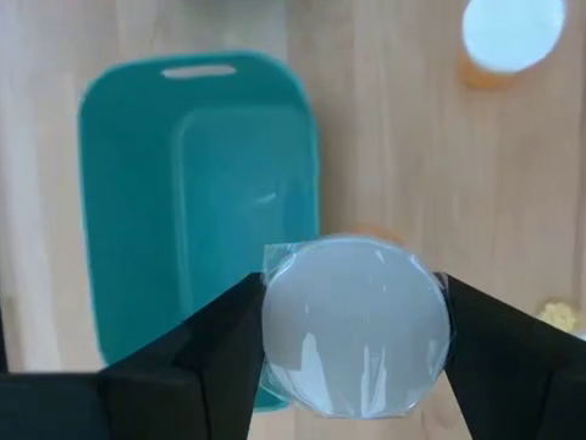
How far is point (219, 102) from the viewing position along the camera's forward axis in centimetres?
28.7

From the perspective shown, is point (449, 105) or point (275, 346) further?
point (449, 105)

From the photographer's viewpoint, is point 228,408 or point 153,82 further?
point 153,82

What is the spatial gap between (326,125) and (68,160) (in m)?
0.227

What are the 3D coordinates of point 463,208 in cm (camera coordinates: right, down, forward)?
(11.4, -0.8, 25.8)

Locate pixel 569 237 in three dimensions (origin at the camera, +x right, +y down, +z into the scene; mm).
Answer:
(176, 11, 240)

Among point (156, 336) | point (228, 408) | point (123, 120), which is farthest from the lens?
point (156, 336)

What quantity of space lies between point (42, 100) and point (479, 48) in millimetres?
347

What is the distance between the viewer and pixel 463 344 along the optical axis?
84 millimetres

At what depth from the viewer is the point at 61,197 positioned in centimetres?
35.5

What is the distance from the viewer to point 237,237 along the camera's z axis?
30.7cm

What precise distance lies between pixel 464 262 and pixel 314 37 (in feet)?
0.612

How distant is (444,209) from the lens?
261 mm

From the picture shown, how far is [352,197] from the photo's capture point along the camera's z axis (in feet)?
0.916

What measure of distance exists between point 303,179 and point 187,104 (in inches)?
3.86

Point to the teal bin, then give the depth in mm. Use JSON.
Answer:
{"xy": [195, 194], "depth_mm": 312}

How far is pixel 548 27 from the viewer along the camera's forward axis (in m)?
0.177

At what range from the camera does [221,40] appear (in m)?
0.296
